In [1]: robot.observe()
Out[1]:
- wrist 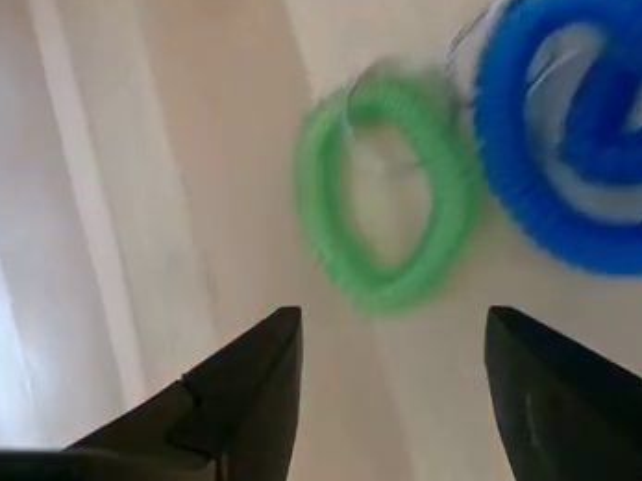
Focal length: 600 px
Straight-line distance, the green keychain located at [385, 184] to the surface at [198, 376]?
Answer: Best guess: 8.6 cm.
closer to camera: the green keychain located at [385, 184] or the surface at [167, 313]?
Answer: The green keychain located at [385, 184] is closer to the camera.
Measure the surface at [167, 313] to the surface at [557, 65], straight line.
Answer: Roughly 13.0 cm in a straight line.
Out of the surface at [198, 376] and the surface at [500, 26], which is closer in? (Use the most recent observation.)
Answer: The surface at [198, 376], I think.
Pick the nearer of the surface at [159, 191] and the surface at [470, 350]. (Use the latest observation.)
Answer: The surface at [470, 350] is nearer.
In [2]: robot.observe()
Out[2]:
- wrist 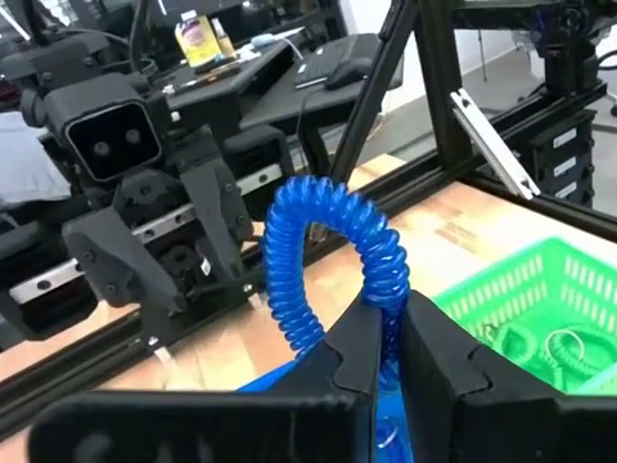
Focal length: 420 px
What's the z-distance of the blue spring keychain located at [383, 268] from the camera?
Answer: Close to 9.3 cm.
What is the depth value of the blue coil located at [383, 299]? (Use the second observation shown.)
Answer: Roughly 9.2 cm from the viewpoint.
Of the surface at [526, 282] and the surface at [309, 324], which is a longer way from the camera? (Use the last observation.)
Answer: The surface at [526, 282] is the more distant one.
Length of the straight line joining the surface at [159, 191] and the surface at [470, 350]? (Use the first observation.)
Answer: Close to 10.3 cm.
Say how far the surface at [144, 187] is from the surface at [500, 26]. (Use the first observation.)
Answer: Around 11.6 cm.
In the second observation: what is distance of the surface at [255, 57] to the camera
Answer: That's 102.6 cm.
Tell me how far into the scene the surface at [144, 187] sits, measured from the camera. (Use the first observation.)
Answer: Roughly 18.6 cm from the viewpoint.
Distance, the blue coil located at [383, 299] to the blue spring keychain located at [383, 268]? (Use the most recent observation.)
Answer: Around 0.7 cm.
